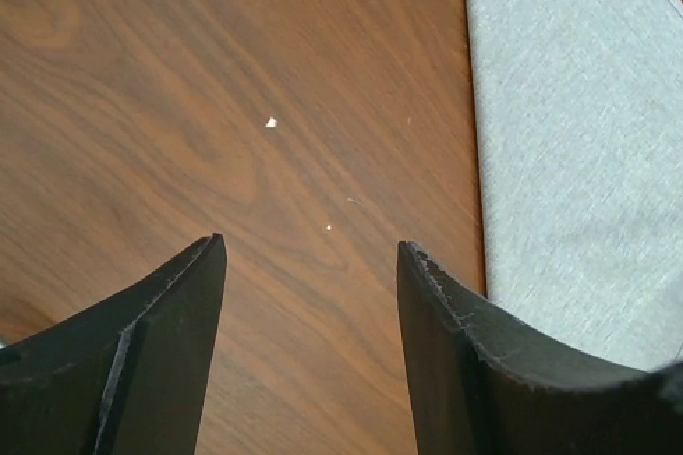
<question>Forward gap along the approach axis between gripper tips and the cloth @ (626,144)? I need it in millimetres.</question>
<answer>~264 mm</answer>
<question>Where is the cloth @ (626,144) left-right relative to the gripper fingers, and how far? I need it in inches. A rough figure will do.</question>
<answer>Right by 11 in</answer>
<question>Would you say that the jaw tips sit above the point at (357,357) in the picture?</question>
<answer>Yes</answer>
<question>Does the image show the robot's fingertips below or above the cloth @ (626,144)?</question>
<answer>Below</answer>
